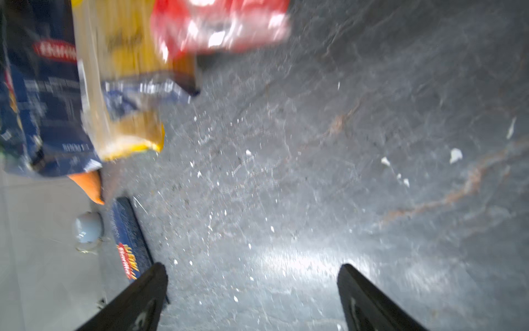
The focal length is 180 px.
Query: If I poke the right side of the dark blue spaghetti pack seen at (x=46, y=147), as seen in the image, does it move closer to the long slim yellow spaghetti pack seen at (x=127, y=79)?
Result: No
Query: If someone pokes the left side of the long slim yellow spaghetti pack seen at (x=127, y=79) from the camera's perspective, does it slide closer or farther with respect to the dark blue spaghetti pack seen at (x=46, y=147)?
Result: Farther
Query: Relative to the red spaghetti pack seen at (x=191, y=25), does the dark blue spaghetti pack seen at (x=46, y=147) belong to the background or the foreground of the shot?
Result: The background
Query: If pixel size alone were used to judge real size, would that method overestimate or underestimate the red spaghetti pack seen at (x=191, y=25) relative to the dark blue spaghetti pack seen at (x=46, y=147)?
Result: Overestimate
